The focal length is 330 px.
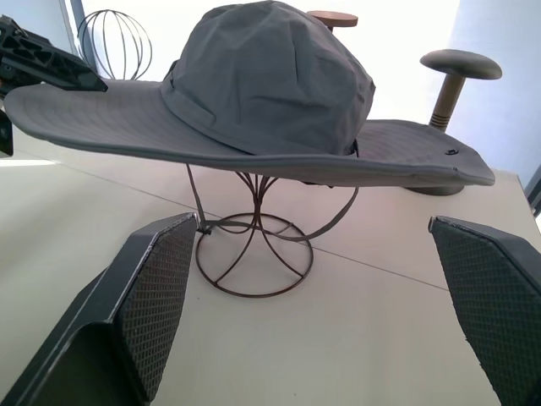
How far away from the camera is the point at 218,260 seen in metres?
0.376

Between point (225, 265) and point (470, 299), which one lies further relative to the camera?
point (225, 265)

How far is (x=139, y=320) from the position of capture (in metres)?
0.064

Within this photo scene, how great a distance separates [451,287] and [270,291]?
0.874ft

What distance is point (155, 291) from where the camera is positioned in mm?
71

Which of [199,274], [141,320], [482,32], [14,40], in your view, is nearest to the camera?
[141,320]

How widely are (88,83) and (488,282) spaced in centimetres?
29.2

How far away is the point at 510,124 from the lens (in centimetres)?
72.0

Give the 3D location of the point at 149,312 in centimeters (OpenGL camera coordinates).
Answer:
(-2.4, -2.2, -6.8)

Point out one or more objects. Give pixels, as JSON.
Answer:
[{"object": "black wire hat stand", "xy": [254, 246]}]

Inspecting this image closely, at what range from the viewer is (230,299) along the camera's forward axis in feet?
1.096

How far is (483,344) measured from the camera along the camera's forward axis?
0.250 ft

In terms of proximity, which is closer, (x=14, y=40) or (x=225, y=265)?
(x=14, y=40)

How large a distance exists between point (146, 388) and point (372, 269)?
13.49 inches

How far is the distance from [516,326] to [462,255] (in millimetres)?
23

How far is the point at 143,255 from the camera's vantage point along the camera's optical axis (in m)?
0.069

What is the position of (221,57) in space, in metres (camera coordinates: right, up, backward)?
(-0.029, 0.096, -0.220)

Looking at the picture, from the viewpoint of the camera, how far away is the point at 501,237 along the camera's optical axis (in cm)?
7.5
